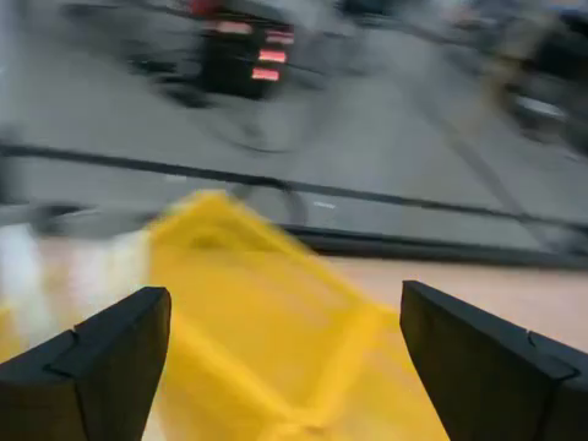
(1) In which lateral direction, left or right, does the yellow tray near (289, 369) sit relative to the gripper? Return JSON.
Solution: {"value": "right"}
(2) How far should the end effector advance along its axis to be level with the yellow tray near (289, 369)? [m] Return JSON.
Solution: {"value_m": 0.138}
